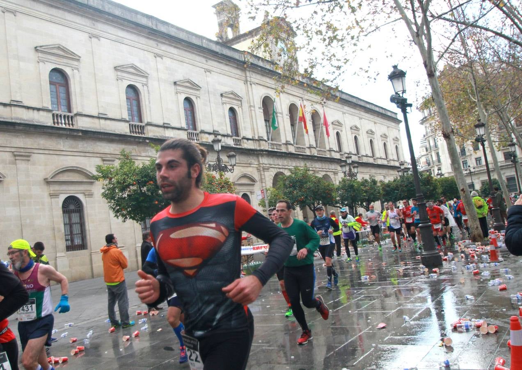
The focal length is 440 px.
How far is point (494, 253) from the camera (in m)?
10.070
